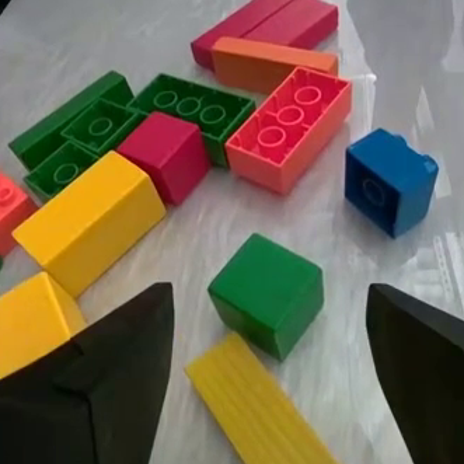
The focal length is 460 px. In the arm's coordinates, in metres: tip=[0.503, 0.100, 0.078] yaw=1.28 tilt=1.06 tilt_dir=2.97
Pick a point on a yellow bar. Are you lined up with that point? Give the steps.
Yellow bar: pixel (248, 394)
Going straight down, the gripper lands at: (298, 404)
Error right in the picture ≈ -0.016 m
Error up in the picture ≈ 0.000 m
Picture right, in the arm's axes = (cos(yaw), sin(yaw)) = (cos(1.28), sin(1.28)) = (0.287, 0.958)
Picture up, in the arm's axes = (-sin(yaw), cos(yaw)) = (-0.958, 0.287)
Move = error right * picture right + error up * picture up = -0.016 * (0.287, 0.958) + 0.000 * (-0.958, 0.287) = (-0.005, -0.015) m
Target = tip + move = (0.503, 0.100) + (-0.005, -0.015) = (0.498, 0.085) m
Length of the move = sqrt((-0.005)^2 + (-0.015)^2) = 0.016 m
Lined up (within 0.02 m)? 0.016 < 0.02, so yes
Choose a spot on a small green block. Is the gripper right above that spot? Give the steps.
Small green block: pixel (267, 296)
Going straight down, the gripper lands at: (298, 404)
Error right in the picture ≈ -0.006 m
Error up in the picture ≈ 0.027 m
Picture right, in the arm's axes = (cos(yaw), sin(yaw)) = (cos(1.28), sin(1.28)) = (0.287, 0.958)
Picture up, in the arm's axes = (-sin(yaw), cos(yaw)) = (-0.958, 0.287)
Move = error right * picture right + error up * picture up = -0.006 * (0.287, 0.958) + 0.027 * (-0.958, 0.287) = (-0.028, 0.002) m
Target = tip + move = (0.503, 0.100) + (-0.028, 0.002) = (0.475, 0.102) m
Length of the move = sqrt((-0.028)^2 + 0.002^2) = 0.028 m
Lined up (within 0.02 m)? 0.028 >= 0.02, so no
